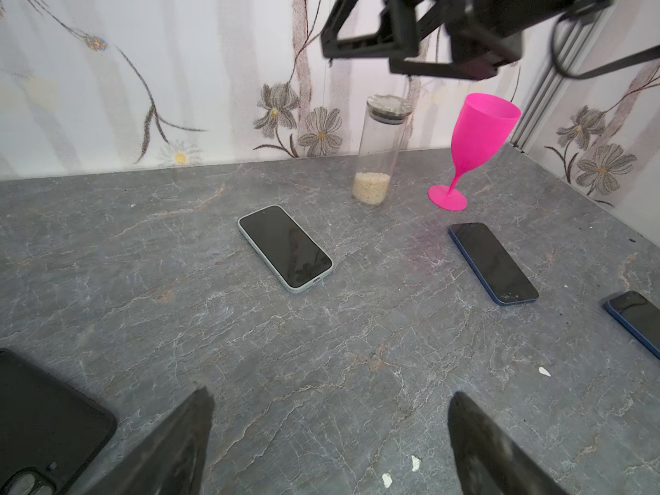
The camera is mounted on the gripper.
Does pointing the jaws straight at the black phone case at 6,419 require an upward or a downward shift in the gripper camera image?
down

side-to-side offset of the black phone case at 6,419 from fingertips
26.8 centimetres left

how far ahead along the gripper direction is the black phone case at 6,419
8.7 centimetres

